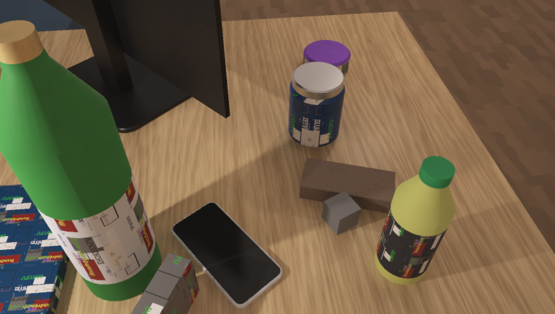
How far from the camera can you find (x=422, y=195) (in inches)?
16.27

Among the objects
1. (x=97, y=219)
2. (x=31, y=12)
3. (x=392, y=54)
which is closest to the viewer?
(x=97, y=219)

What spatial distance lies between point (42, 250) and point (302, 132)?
36.8 centimetres

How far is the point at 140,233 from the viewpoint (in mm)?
444

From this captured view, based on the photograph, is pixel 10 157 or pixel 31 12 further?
pixel 31 12

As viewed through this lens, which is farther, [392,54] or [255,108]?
[392,54]

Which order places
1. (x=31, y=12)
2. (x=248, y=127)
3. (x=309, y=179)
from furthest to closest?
(x=31, y=12)
(x=248, y=127)
(x=309, y=179)

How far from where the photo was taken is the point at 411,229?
0.43m

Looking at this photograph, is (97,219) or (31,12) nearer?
(97,219)

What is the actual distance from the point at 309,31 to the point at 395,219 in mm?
557

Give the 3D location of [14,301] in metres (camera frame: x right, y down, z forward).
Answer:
(-0.282, 0.155, 0.466)

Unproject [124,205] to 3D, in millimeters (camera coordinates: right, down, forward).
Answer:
(-142, 44, 401)

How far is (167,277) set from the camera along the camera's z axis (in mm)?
435

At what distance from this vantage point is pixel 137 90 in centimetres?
73.6

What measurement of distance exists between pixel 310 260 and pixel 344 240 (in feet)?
0.17

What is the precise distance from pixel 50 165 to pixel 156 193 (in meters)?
0.27

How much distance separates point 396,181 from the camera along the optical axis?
61.4cm

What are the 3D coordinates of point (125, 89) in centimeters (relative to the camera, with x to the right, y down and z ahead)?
(-25.6, -11.3, 72.9)

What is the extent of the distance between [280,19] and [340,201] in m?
0.52

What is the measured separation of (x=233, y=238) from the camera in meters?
0.54

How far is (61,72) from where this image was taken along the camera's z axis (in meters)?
0.32

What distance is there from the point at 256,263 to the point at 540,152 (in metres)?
1.76

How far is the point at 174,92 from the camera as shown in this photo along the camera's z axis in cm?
73.3
